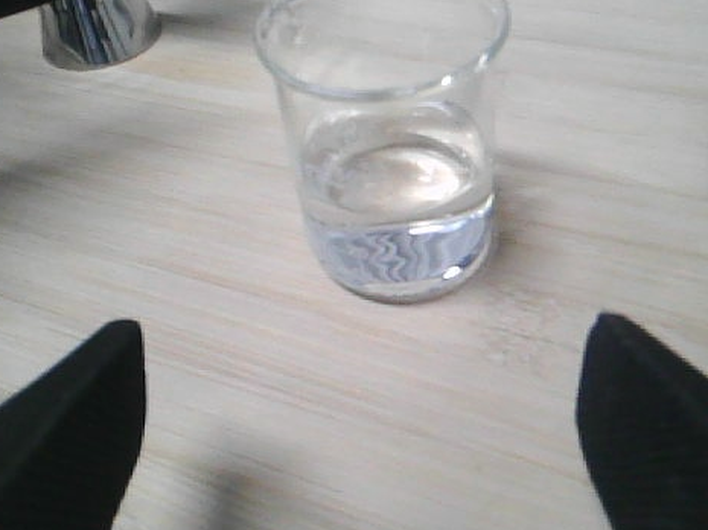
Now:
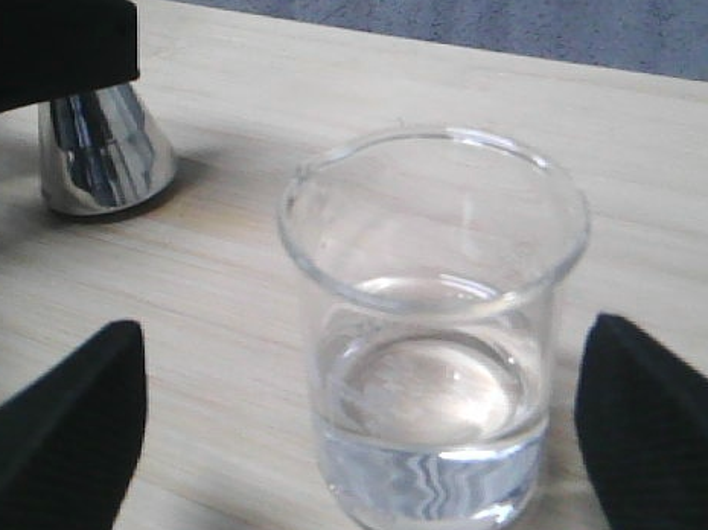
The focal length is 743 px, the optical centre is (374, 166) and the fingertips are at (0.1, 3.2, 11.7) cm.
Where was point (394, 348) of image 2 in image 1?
[369, 156]
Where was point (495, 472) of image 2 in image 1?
[450, 238]
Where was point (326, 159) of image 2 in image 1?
out of view
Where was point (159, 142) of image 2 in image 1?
[140, 5]
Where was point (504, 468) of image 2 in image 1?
[458, 235]
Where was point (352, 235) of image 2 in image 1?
[324, 58]
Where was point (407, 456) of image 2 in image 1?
[378, 232]
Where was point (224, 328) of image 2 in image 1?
[223, 157]
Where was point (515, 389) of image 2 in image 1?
[466, 175]
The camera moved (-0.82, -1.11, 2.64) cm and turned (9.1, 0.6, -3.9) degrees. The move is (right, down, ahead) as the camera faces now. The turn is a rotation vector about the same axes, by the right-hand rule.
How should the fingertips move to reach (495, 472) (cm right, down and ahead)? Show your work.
Same point in image 1: (450, 238)
Lens distortion: small
Corrected for the turn = (450, 238) rotated by (-9.1, -0.6, 3.9) degrees = (435, 365)
Shift in y = 365 − 472 = -107 px
Pixels from centre = 365 − 166 = 199 px
Depth = (focal length × move down − pixels from centre × move ahead) ÷ shift = (743 × (-1.11) − 199 × 2.64) ÷ (-107) = (-824.73 − 525.36) ÷ (-107) = -1350.09 ÷ (-107) = 12.6 cm
Right of the camera = (x − centre x) × depth ÷ focal length = (495 − 374) × 12.6 ÷ 743 = 2.1 cm
Down from the camera = (y − centre y) × depth ÷ focal length = (472 − 166) × 12.6 ÷ 743 = 5.2 cm
From the fingertips = (right, down, depth) − fingertips = (2.1, 5.2, 12.6) − (0.1, 3.2, 11.7) = (2.0, 2.0, 0.9) cm
Between the fingers? no
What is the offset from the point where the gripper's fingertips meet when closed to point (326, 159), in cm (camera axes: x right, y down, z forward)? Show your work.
Same point in image 1: out of view, so can't triangulate
Depth ≈ 13.2 cm
Right of the camera = (x − centre x) × depth ÷ focal length = (326 − 374) × 13.2 ÷ 743 = -0.9 cm
Down from the camera = (y − centre y) × depth ÷ focal length = (159 − 166) × 13.2 ÷ 743 = -0.1 cm
From the fingertips = (right, down, depth) − fingertips = (-0.9, -0.1, 13.2) − (0.1, 3.2, 11.7) = (-1.0, -3.3, 1.5) cm
Between the fingers? no
